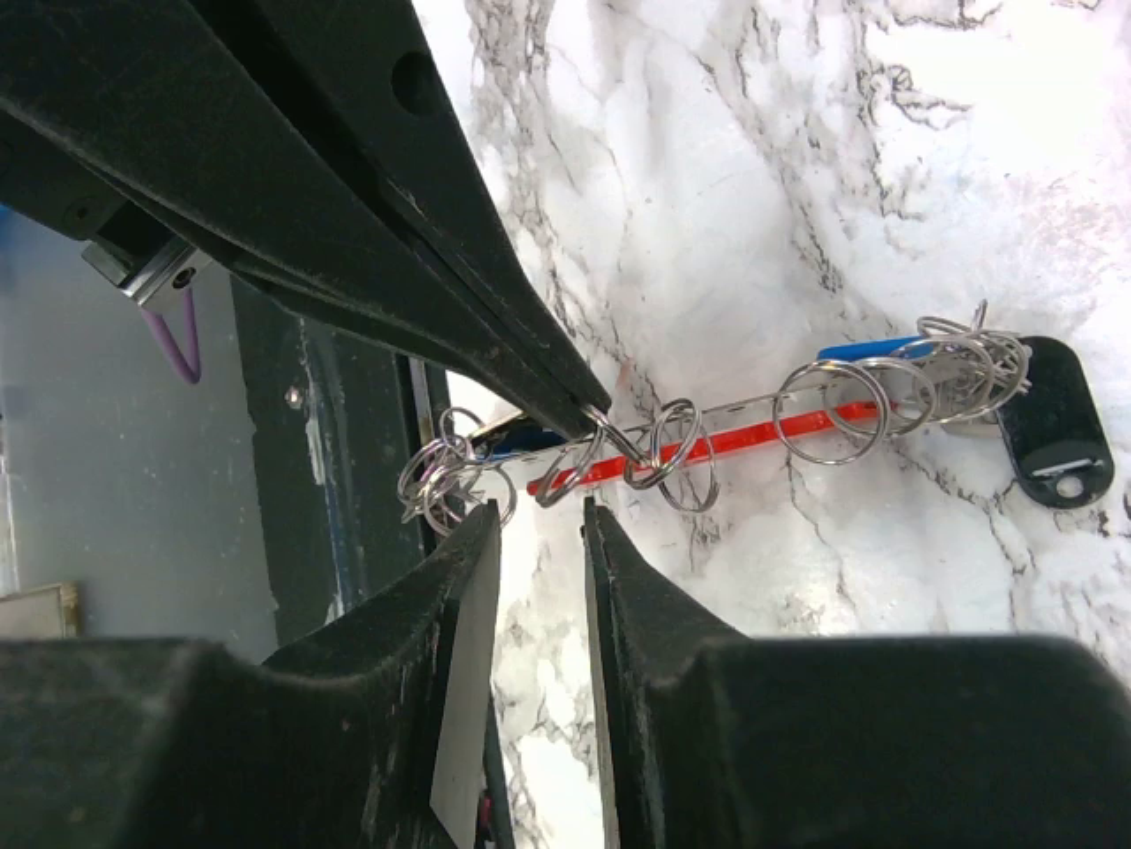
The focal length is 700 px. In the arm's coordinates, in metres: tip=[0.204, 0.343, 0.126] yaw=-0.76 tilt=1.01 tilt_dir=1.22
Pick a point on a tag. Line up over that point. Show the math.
Tag: pixel (1055, 444)
Where the gripper would land: (725, 486)
Error right in the picture ≈ 0.096 m
Error up in the picture ≈ 0.014 m
Picture right, in the arm's axes = (cos(yaw), sin(yaw)) = (cos(-0.76), sin(-0.76)) = (0.725, -0.689)
Picture up, in the arm's axes = (-sin(yaw), cos(yaw)) = (0.689, 0.725)
Move = error right × picture right + error up × picture up = 0.096 × (0.725, -0.689) + 0.014 × (0.689, 0.725) = (0.079, -0.056) m
Target = tip + move = (0.204, 0.343) + (0.079, -0.056) = (0.283, 0.287) m
Length of the move = √(0.079² + (-0.056)²) = 0.097 m
Lined up to begin with (within 0.02 m)? 0.097 ≥ 0.02, so no
